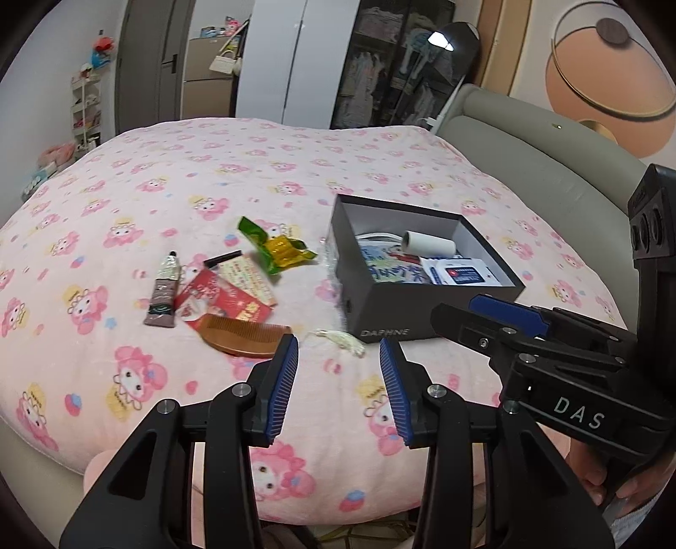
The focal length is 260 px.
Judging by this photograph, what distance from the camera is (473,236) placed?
499mm

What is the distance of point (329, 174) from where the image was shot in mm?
776

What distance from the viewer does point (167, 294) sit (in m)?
0.318

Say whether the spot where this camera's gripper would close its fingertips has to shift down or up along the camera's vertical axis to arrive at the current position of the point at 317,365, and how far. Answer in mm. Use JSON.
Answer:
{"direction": "down", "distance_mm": 76}

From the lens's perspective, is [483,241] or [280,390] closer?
[280,390]

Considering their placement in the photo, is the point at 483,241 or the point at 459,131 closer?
the point at 483,241

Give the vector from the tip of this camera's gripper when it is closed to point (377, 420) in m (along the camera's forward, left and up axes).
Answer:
(0.136, -0.049, -0.134)

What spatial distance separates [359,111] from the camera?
5.987 feet

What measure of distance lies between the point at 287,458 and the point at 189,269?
0.319m

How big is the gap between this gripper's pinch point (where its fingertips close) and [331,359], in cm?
20.0

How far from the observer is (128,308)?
283mm

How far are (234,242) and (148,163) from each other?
53.8 cm

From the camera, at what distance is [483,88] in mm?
1114

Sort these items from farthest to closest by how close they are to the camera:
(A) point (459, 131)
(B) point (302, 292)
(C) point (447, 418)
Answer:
1. (A) point (459, 131)
2. (B) point (302, 292)
3. (C) point (447, 418)

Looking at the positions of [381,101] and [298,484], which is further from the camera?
[381,101]

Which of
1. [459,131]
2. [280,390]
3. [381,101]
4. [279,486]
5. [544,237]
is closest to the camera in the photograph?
[280,390]

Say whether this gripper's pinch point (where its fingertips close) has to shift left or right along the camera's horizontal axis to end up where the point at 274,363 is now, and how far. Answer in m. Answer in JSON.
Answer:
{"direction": "left", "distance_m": 0.024}

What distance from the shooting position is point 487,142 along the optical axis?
1002 mm

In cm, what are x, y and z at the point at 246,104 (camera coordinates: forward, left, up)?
(162.2, 69.4, 133.6)

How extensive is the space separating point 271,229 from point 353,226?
6.36 inches

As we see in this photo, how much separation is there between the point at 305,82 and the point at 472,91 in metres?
1.212

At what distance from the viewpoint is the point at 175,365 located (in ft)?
0.845

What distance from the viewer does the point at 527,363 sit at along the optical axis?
6.6 centimetres

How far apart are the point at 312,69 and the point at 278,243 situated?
186.2 cm

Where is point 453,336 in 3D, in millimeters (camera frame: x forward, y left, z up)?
(123, -61, -32)

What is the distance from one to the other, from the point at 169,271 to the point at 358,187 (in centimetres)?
57.6

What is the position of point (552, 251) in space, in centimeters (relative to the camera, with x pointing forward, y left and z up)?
(54.3, -61.3, 6.6)
